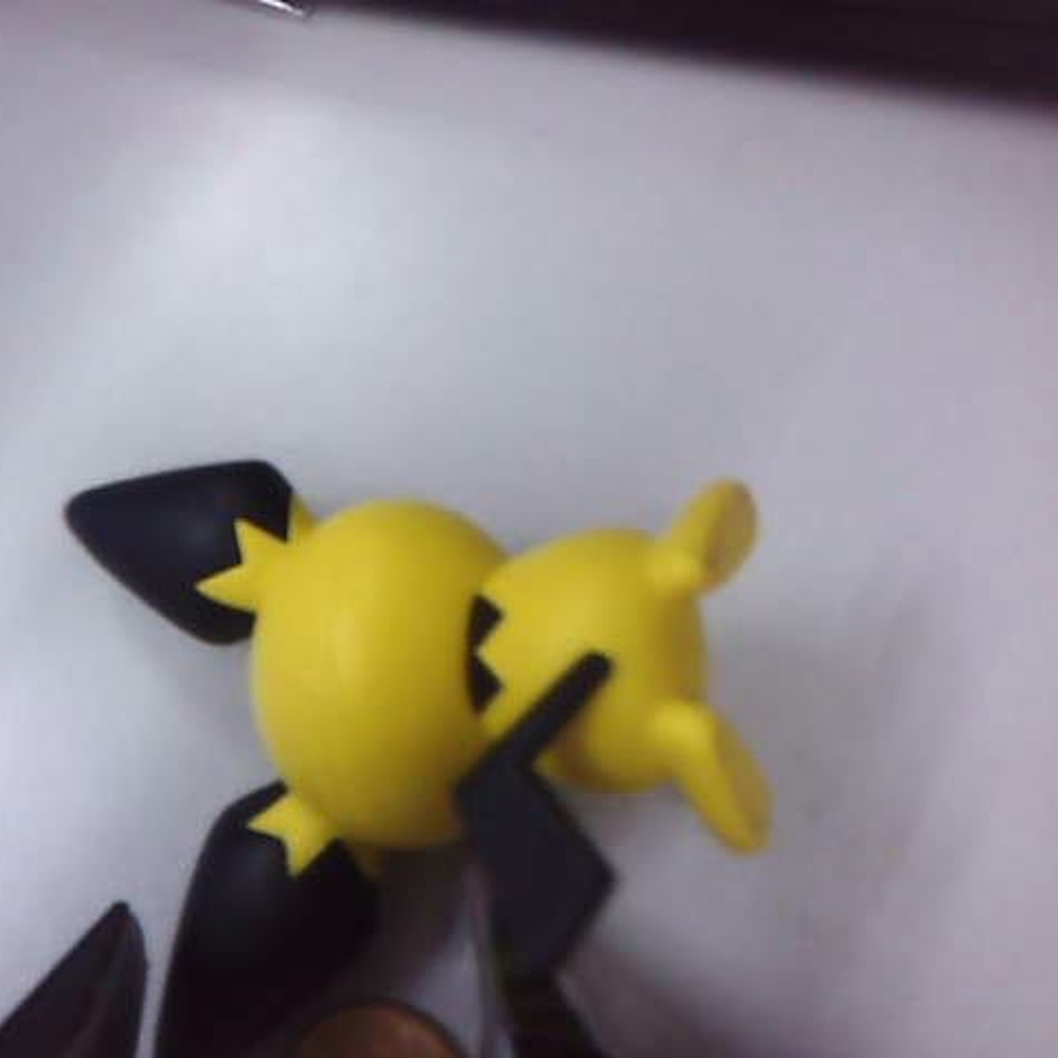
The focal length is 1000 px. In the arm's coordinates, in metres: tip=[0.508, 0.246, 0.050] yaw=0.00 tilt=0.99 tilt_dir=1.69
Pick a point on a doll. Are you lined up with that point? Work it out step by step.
Doll: at (446, 671)
Going straight down, the gripper lands at: (309, 915)
Error right in the image: about 0.015 m
Error up in the image: about 0.019 m
Image right, in the arm's axes = (cos(yaw), sin(yaw)) = (cos(0.00), sin(0.00)) = (1.000, 0.000)
Image up, in the arm's axes = (-sin(yaw), cos(yaw)) = (0.000, 1.000)
Move = error right * image right + error up * image up = 0.015 * (1.000, 0.000) + 0.019 * (0.000, 1.000) = (0.015, 0.019) m
Target = tip + move = (0.508, 0.246) + (0.015, 0.019) = (0.523, 0.265) m
Length of the move = sqrt(0.015^2 + 0.019^2) = 0.024 m
Lined up (within 0.02 m)? 0.024 >= 0.02, so no
